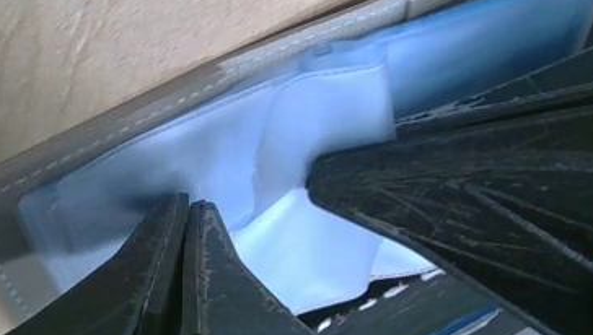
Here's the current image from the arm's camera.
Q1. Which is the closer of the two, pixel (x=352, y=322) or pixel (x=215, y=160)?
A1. pixel (x=215, y=160)

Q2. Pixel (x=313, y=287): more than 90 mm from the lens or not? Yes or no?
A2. Yes.

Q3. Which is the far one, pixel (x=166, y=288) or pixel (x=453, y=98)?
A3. pixel (x=453, y=98)

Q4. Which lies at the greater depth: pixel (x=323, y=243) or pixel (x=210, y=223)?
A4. pixel (x=323, y=243)

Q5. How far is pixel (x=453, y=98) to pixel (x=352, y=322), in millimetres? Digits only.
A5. 120

